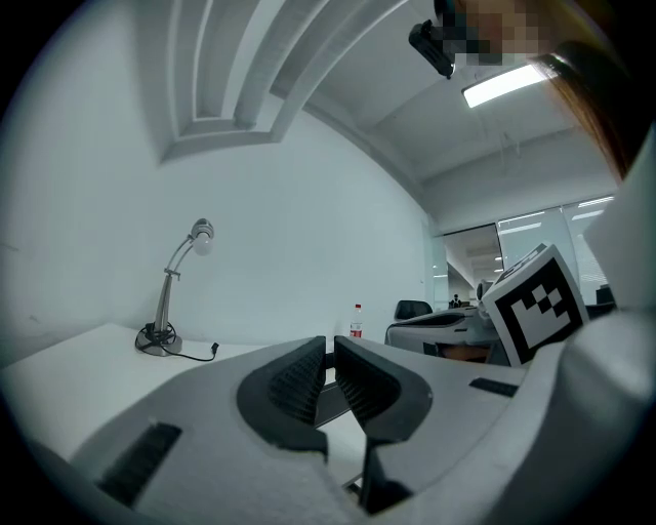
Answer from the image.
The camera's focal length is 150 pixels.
- In terms of depth, which comes first from the camera: the spot at [453, 184] or the spot at [338, 265]? Tell me briefly.
- Should be the spot at [338, 265].
- In terms of depth, which comes first from the camera: the spot at [265, 170] or the spot at [364, 202]? Tell me briefly.
- Should be the spot at [265, 170].
- In terms of depth, which comes first from the camera: the spot at [438, 290] or the spot at [312, 332]? Tell me briefly.
- Should be the spot at [312, 332].
- Given 35 centimetres, is the spot at [262, 124] nearer the camera than that? Write 1 for yes and 0 for no.
- 0
